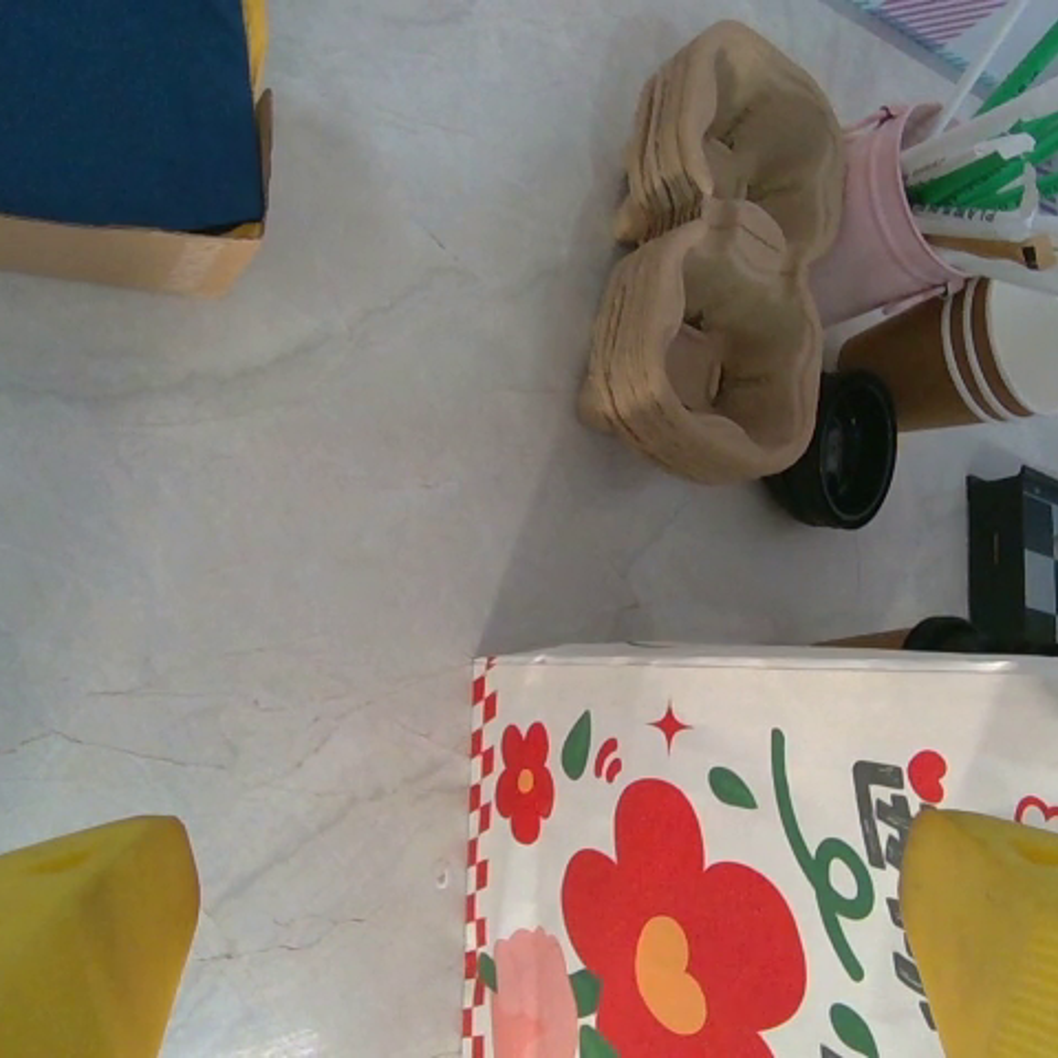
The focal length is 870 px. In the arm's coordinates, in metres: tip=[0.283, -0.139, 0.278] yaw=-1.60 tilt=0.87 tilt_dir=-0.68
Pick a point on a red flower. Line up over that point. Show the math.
Red flower: pixel (523, 787)
Where the gripper would land: (110, 754)
Offset right in the image ≈ 0.140 m
Offset up in the image ≈ -0.015 m
Image right, in the arm's axes = (cos(yaw), sin(yaw)) = (cos(-1.60), sin(-1.60)) = (-0.029, -1.000)
Image up, in the arm's axes = (-sin(yaw), cos(yaw)) = (1.000, -0.029)
Move = offset right × image right + offset up × image up = 0.140 × (-0.029, -1.000) + (-0.015) × (1.000, -0.029) = (-0.019, -0.140) m
New position = tip + move = (0.283, -0.139) + (-0.019, -0.140) = (0.264, -0.279) m
Distance to move = √((-0.019)² + (-0.140)²) = 0.141 m
Lined up before moving (within 0.02 m)? 0.141 ≥ 0.02, so no
